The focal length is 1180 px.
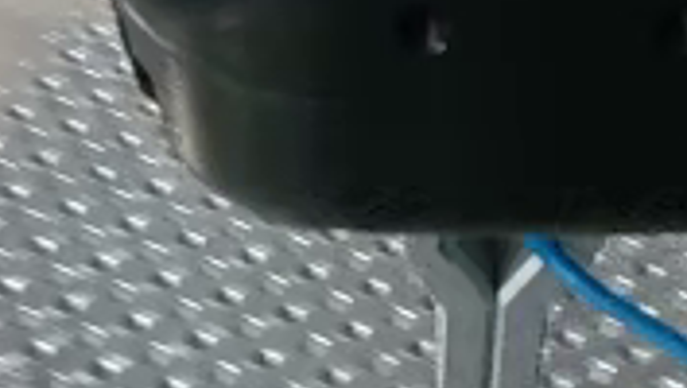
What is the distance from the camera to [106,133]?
0.415 meters

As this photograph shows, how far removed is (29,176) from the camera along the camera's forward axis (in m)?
0.393

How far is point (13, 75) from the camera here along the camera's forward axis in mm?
440

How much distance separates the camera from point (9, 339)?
0.334 meters

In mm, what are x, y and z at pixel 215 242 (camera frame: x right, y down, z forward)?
(-40, 15, 372)

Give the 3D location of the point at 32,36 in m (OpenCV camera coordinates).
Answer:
(-0.117, -0.059, 0.462)

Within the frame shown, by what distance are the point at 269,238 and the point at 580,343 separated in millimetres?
103

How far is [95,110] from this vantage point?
1.395 ft

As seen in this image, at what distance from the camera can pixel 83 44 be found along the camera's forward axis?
46.1 cm

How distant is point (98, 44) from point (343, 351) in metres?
0.185

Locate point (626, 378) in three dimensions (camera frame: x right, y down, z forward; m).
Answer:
(0.081, 0.053, 0.332)

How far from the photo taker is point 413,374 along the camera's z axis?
1.084ft

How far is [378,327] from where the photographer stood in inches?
13.56

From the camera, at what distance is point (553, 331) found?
1.138 ft
